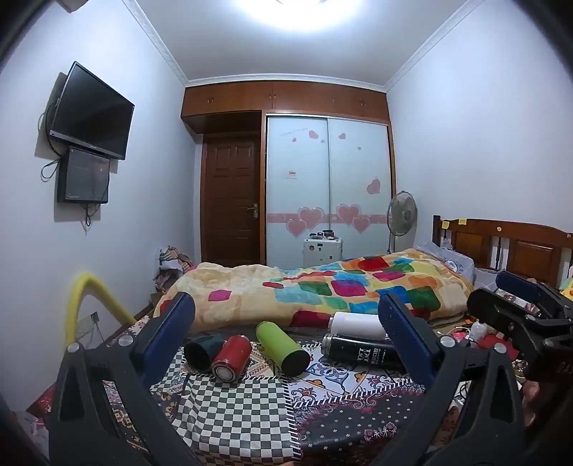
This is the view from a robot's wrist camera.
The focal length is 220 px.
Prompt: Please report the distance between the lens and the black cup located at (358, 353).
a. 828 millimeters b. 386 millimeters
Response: b

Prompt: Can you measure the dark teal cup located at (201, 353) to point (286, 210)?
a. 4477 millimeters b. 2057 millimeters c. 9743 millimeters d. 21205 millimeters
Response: b

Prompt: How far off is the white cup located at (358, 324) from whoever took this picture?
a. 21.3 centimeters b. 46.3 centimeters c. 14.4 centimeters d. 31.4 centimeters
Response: b

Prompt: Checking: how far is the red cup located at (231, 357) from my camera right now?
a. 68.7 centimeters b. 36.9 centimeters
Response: b

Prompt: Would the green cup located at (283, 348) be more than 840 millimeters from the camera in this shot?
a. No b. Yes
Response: a

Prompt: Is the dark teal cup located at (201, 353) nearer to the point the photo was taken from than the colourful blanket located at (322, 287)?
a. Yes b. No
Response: a

